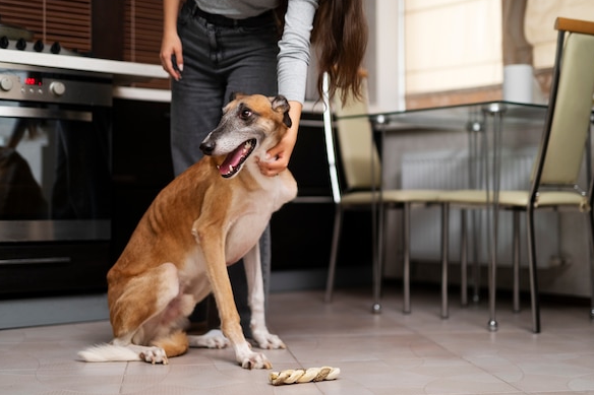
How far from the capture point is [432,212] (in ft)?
14.0

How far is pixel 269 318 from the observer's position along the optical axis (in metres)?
3.29

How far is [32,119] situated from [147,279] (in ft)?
3.62

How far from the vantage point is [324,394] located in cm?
197

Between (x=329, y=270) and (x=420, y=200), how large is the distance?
837 mm

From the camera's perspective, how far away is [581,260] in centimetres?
371

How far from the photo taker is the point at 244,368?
226 centimetres

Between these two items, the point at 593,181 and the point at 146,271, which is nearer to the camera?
the point at 146,271

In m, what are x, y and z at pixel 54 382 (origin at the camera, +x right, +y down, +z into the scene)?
(-0.64, 0.49, 2.10)

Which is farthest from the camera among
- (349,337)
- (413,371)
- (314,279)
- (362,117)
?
(314,279)

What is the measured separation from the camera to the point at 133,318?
2356 millimetres

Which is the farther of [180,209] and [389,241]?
[389,241]

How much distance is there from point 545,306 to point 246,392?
2.16 m

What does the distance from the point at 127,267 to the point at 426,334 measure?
1129mm

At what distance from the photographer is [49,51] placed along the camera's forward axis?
3141 millimetres

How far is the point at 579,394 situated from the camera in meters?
2.00

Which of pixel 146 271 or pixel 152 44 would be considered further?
pixel 152 44

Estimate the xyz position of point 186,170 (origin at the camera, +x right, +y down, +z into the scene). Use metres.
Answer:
(-0.36, -0.09, 2.57)

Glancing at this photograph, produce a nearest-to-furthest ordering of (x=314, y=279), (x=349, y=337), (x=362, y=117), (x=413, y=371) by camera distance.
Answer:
1. (x=413, y=371)
2. (x=349, y=337)
3. (x=362, y=117)
4. (x=314, y=279)

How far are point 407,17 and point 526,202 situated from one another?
2.11 meters

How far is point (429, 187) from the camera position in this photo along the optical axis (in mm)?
4233

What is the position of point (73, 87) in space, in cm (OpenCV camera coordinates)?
(-89, -44, 317)

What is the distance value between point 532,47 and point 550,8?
0.67 feet
